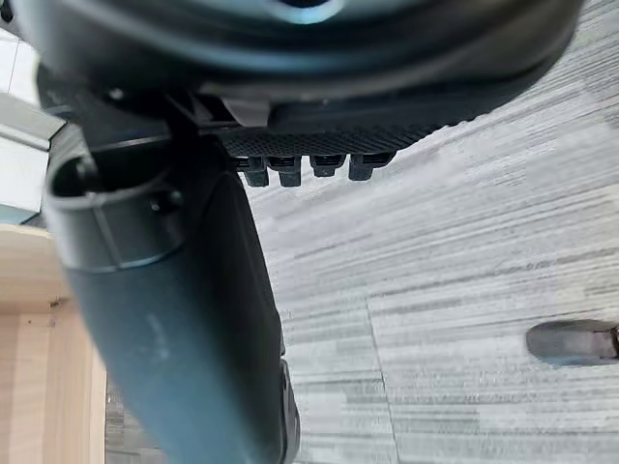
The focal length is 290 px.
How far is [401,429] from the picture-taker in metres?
0.57

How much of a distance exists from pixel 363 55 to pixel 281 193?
2.569ft

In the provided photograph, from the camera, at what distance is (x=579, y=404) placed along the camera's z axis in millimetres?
446

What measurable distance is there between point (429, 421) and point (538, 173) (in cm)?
49.7

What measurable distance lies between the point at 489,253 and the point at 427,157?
0.23 metres

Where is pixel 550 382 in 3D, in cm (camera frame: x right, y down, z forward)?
(38.1, 23.9, 47.0)

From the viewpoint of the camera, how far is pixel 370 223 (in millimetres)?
668

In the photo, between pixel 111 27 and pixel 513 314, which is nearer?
pixel 111 27

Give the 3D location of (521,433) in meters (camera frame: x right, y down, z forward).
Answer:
(0.340, 0.328, 0.477)

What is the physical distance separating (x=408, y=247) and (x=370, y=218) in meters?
0.11

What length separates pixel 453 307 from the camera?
0.56 meters

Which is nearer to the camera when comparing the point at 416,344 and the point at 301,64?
the point at 301,64

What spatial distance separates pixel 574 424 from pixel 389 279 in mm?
365

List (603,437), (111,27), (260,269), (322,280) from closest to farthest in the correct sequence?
(111,27) → (260,269) → (603,437) → (322,280)

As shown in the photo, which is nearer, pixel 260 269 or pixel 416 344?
pixel 260 269

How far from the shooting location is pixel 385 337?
0.61 meters

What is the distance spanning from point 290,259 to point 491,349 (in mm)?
471

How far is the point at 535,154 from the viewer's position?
20.96 inches

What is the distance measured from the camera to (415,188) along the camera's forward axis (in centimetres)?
63.2

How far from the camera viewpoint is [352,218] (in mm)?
694

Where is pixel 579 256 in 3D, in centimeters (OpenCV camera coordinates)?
(43.3, 3.6, 47.6)

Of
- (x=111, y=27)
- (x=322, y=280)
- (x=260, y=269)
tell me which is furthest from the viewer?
(x=322, y=280)

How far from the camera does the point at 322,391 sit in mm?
660
